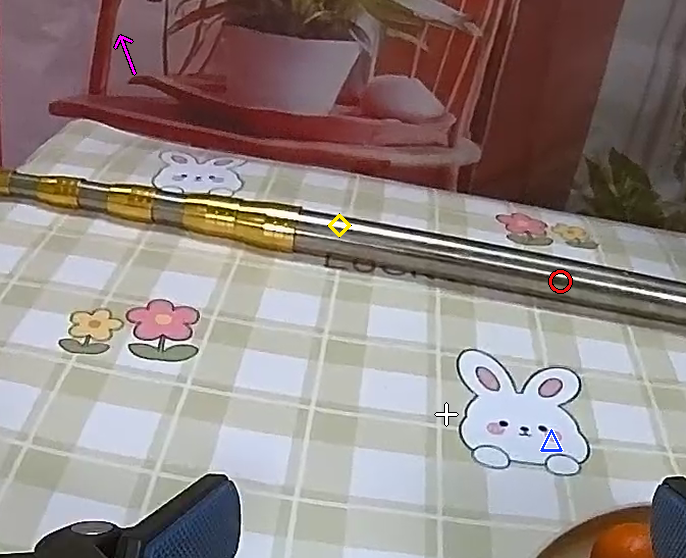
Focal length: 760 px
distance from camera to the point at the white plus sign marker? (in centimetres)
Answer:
39.6
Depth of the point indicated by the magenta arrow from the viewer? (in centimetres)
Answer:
74.2
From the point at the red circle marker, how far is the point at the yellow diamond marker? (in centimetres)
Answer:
15.0
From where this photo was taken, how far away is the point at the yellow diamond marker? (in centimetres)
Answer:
50.1
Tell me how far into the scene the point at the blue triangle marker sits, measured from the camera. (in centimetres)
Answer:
38.8
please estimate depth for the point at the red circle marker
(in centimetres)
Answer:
49.0
